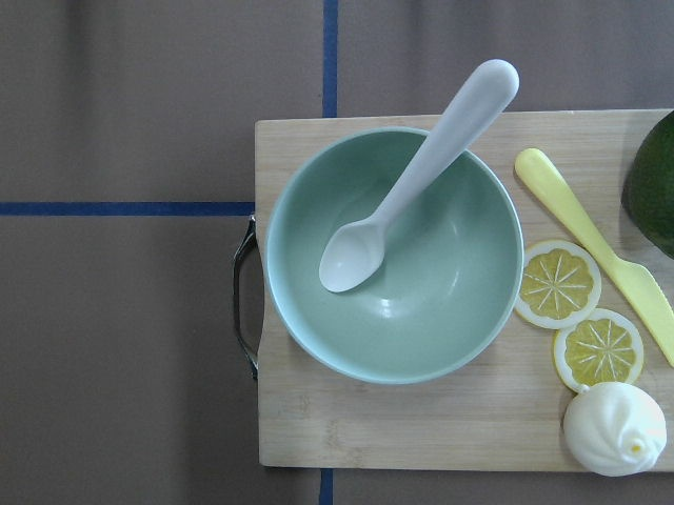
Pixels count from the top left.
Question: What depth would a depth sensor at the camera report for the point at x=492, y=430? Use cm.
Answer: 32.6 centimetres.

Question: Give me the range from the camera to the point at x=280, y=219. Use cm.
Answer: 27.0 centimetres.

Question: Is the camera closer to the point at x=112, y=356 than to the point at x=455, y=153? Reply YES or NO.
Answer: NO.

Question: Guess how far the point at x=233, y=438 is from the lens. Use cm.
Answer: 35.3 centimetres.

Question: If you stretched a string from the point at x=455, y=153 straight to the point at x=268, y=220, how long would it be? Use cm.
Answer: 14.1 centimetres.

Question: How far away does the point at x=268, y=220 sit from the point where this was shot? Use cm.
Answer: 33.2 centimetres.

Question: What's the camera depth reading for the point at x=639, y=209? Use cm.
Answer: 29.8 centimetres.

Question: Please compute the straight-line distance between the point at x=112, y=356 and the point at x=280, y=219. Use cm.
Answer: 18.8 centimetres.

